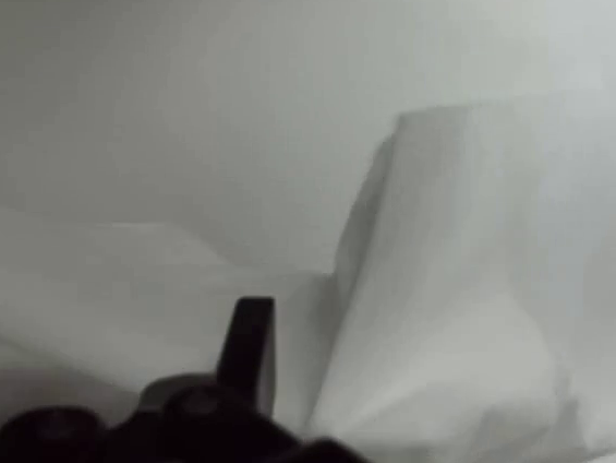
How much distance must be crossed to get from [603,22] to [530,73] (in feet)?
0.115

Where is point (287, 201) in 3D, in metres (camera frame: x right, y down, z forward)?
(-0.009, -0.013, 0.354)

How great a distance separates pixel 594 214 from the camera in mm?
328

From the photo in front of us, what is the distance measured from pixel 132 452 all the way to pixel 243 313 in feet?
0.136

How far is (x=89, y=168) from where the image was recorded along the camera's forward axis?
37.0cm

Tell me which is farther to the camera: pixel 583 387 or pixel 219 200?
pixel 219 200

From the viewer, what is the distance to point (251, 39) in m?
0.352

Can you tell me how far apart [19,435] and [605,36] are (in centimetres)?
29.0

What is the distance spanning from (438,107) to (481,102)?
0.018 m

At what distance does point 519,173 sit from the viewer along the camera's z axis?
0.329 m

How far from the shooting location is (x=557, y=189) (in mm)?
329

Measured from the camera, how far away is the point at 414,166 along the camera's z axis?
1.093 ft

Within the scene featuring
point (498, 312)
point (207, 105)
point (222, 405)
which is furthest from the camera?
point (207, 105)

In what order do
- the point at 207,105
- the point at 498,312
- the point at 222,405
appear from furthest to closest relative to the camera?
the point at 207,105 > the point at 498,312 > the point at 222,405

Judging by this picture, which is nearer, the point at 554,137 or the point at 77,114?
the point at 554,137

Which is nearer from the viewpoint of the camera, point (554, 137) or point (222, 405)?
point (222, 405)

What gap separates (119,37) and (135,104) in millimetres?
30

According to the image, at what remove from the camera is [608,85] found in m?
0.325

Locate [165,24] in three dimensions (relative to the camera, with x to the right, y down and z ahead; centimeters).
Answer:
(-6.3, -9.1, 35.8)

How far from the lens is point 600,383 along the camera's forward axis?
1.087 feet

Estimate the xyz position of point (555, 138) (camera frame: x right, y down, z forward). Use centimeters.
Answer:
(10.3, -3.9, 32.9)

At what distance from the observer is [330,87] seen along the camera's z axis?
0.347 m
